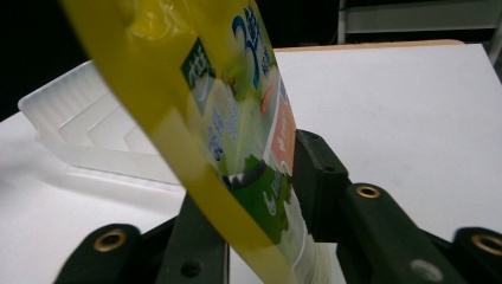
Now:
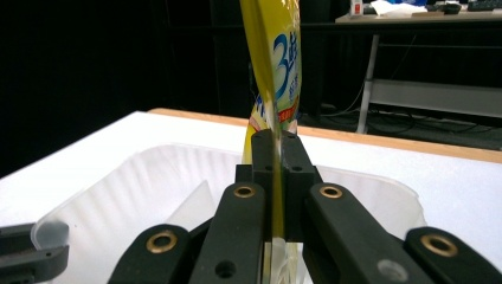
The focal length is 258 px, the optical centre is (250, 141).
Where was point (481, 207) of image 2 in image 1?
[333, 76]
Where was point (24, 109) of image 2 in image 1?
[19, 80]
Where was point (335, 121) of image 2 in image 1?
hidden
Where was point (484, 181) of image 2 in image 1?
[347, 61]
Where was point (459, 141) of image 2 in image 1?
hidden
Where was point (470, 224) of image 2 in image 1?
[318, 86]
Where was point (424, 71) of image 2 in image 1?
out of view
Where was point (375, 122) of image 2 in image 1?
hidden
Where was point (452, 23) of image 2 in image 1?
out of view
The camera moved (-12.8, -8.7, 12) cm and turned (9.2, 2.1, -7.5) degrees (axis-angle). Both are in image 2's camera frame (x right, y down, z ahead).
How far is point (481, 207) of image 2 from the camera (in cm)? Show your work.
Match in image 1: (333, 76)
Lens distortion: small
With the camera's turn undone = (333, 76) rotated by (-9.2, -2.1, 7.5) degrees = (326, 129)
Shift in x = 326 − 481 = -155 px
Pixels from centre = 326 − 250 = 76 px
Depth = (focal length × move right − pixels from centre × move ahead) ÷ shift = (258 × (-12.8) − 76 × 12) ÷ (-155) = (-3302.4 − 912) ÷ (-155) = -4214.4 ÷ (-155) = 27.2 cm
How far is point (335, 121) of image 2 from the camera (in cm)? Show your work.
Match in image 1: hidden, so can't triangulate
Depth ≈ 185.2 cm
